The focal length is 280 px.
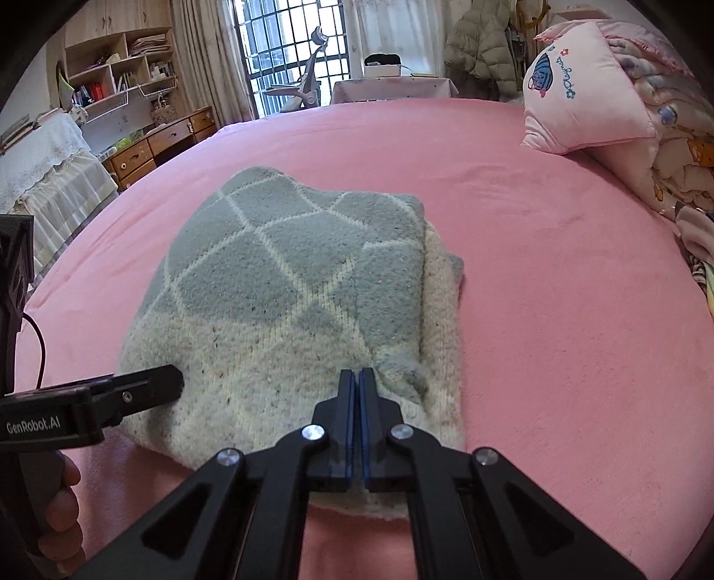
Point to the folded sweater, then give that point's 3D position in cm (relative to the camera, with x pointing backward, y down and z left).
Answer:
[285, 312], at (-13.6, 0.2, 3.7)

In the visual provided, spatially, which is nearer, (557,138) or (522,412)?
(522,412)

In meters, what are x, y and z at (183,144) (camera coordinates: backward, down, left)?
(-1.461, -1.222, 1.301)

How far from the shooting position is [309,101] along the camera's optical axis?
138.6cm

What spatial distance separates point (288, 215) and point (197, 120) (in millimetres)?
2257

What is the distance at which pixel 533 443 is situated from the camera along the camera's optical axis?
4.67 inches

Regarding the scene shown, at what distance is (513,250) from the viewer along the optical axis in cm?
23.2

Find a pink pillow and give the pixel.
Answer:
(585,103)

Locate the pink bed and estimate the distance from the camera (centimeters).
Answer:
(557,290), 19.3 centimeters

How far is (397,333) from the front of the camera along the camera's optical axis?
130mm

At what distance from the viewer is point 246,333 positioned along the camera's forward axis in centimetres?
13.3

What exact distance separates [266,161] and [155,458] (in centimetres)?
52.8

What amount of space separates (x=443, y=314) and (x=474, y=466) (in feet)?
0.32

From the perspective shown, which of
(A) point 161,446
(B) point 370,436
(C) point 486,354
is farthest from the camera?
(C) point 486,354

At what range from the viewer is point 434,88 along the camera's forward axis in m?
1.11

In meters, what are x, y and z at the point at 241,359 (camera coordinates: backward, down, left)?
(-0.127, 0.026, 0.059)

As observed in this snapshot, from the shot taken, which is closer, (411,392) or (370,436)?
(370,436)

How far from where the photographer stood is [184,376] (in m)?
0.13

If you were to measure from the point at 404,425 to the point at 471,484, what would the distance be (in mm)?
30

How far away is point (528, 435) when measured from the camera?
4.83 inches
